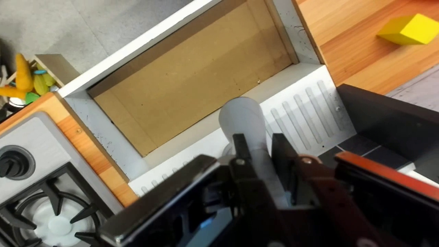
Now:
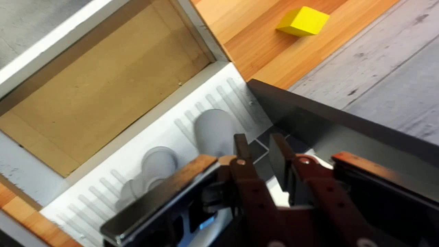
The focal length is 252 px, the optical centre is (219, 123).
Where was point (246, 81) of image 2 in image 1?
[336, 86]
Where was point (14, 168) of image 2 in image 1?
[109, 142]
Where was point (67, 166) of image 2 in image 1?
[146, 147]
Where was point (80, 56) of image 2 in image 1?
[174, 46]
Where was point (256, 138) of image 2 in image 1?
[337, 145]
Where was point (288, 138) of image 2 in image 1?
[378, 149]
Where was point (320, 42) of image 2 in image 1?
[422, 53]
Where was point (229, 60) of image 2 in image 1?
[322, 63]
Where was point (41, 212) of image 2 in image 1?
[129, 184]
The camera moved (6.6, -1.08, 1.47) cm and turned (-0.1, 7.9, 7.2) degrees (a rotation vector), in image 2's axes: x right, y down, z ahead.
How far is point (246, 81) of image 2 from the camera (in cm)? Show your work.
In image 1: (336, 86)
Lens distortion: small
Without the rotation = (336, 86) rotated by (0.1, -7.9, -7.2) degrees = (291, 76)
Disparity in x = 291 − 246 = 45 px
Pixels from centre = 291 − 219 = 72 px
Depth = (focal length × move right − pixels from centre × move ahead) ÷ disparity = (252 × 6.6 − 72 × 1.47) ÷ 45 = (1663.2 − 105.84) ÷ 45 = 1557.36 ÷ 45 = 34.6 cm
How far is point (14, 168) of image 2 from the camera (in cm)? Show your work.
In image 1: (109, 142)
Lens distortion: small
Without the rotation = (109, 142) rotated by (0.1, -7.9, -7.2) degrees = (68, 160)
Disparity in x = 68 − 14 = 54 px
Pixels from centre = 68 − 219 = -151 px
Depth = (focal length × move right − pixels from centre × move ahead) ÷ disparity = (252 × 6.6 − (-151) × 1.47) ÷ 54 = (1663.2 − (-221.97)) ÷ 54 = 1885.17 ÷ 54 = 34.9 cm
